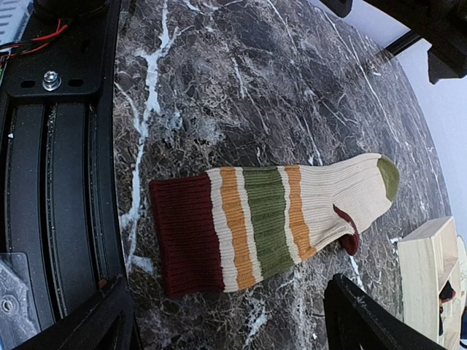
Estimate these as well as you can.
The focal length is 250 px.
Query: gap between jaw tips and the sock at (234, 226) in inches?
Result: 3.0
